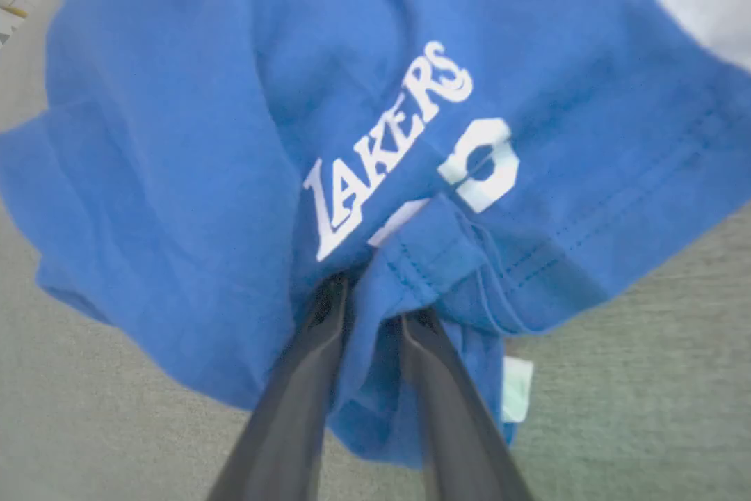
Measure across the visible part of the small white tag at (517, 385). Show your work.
True span: about 1.7 cm
Edges: (515, 422), (519, 359)
Apparent span = sqrt((519 - 515)^2 + (422 - 359)^2) = 63 px
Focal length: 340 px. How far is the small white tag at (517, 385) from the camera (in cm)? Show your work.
Depth = focal length * true span / apparent span = 340 * 1.7 / 63 = 9.2 cm
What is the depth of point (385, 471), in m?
0.108
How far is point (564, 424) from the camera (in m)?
0.088
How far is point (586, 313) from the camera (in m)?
0.088
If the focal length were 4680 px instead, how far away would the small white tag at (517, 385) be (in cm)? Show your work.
Depth = focal length * true span / apparent span = 4680 * 1.7 / 63 = 126.3 cm
